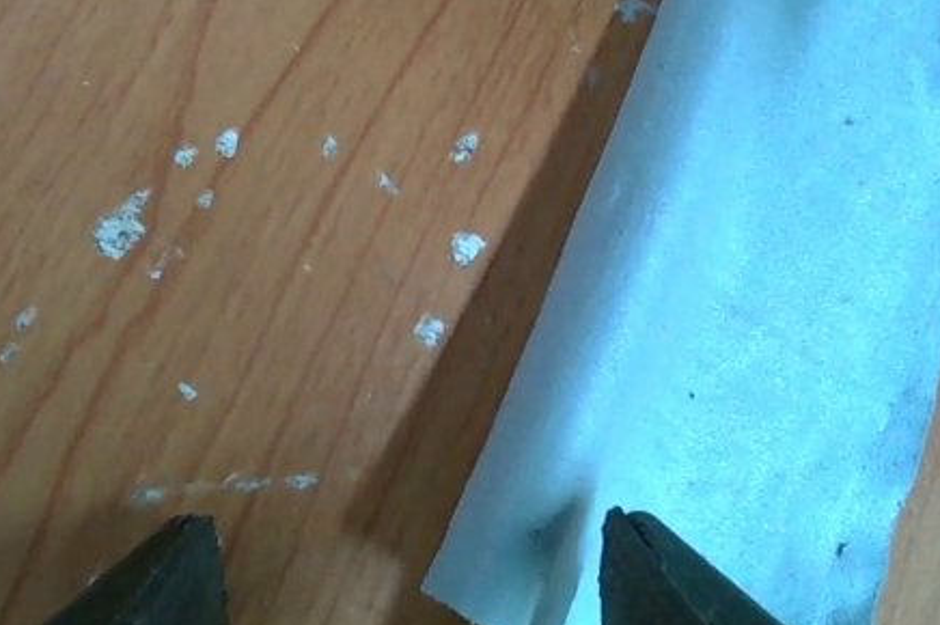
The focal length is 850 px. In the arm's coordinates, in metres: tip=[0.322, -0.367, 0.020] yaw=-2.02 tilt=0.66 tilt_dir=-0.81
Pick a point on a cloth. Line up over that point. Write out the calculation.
Cloth: at (729, 373)
Going straight down, the gripper lands at: (389, 554)
Offset right in the image ≈ 0.049 m
Offset up in the image ≈ 0.023 m
Image right, in the arm's axes = (cos(yaw), sin(yaw)) = (cos(-2.02), sin(-2.02)) = (-0.434, -0.901)
Image up, in the arm's axes = (-sin(yaw), cos(yaw)) = (0.901, -0.434)
Move = offset right * image right + offset up * image up = 0.049 * (-0.434, -0.901) + 0.023 * (0.901, -0.434) = (-0.001, -0.054) m
New position = tip + move = (0.322, -0.367) + (-0.001, -0.054) = (0.321, -0.421) m
Distance to move = sqrt((-0.001)^2 + (-0.054)^2) = 0.054 m
Already lined up (within 0.02 m)? 0.054 >= 0.02, so no
